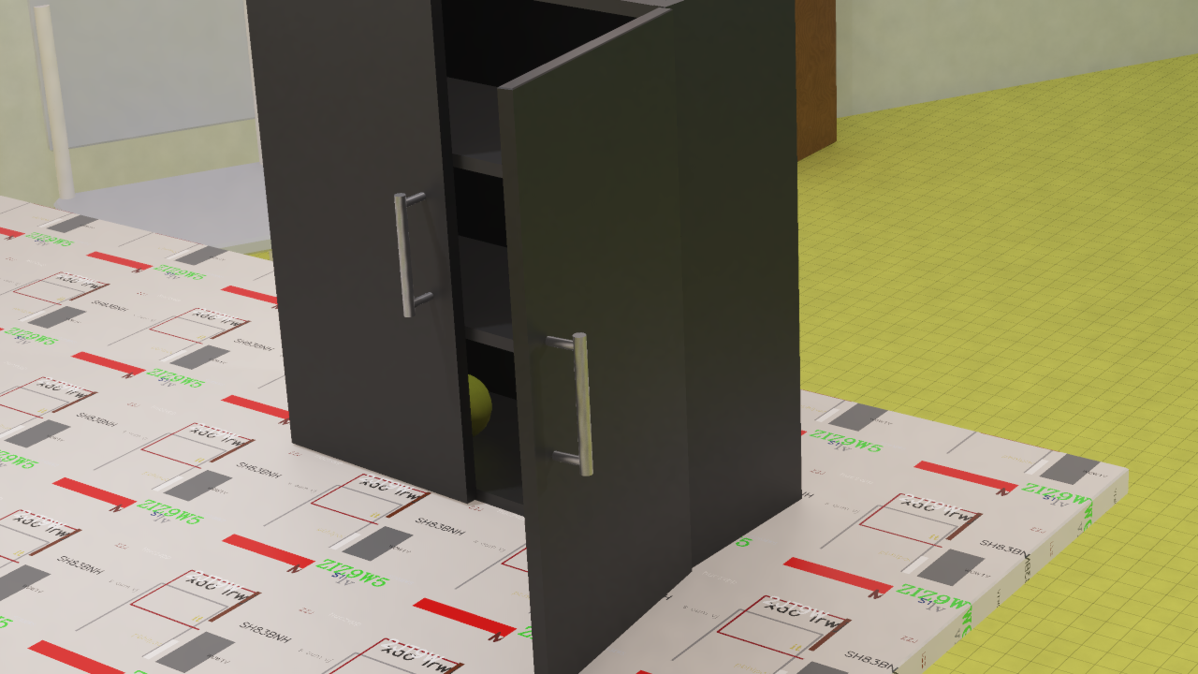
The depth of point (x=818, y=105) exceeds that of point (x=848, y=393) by 132 cm.
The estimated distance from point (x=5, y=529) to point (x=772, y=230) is 82 cm.
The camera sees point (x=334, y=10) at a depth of 225 cm.
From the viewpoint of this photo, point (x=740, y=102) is 212 cm away.
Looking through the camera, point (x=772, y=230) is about 220 cm away.
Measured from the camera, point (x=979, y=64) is 627 cm away.
